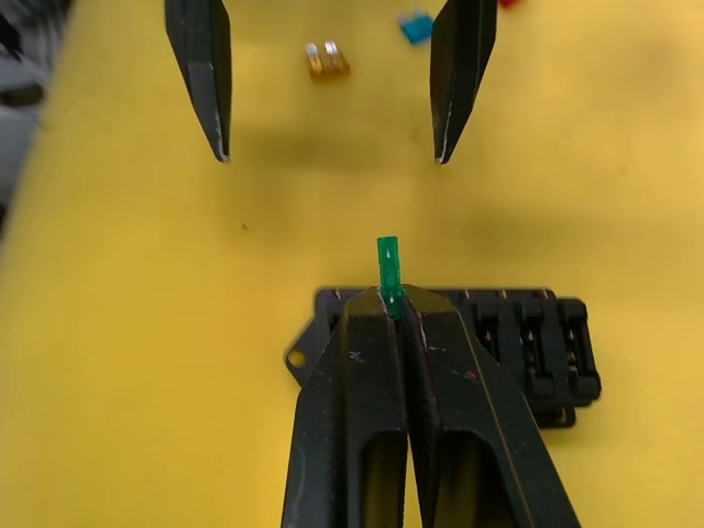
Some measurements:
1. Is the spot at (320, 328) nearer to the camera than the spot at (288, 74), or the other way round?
the spot at (320, 328)
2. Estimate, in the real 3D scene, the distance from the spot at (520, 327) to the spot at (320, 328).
6.4 centimetres
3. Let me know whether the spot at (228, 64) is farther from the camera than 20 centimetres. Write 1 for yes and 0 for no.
0
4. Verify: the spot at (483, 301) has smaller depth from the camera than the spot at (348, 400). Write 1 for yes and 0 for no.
0
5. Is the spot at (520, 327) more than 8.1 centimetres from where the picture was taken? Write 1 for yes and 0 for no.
1
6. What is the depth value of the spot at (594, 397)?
13.0 centimetres
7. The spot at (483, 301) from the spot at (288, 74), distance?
13.5 centimetres
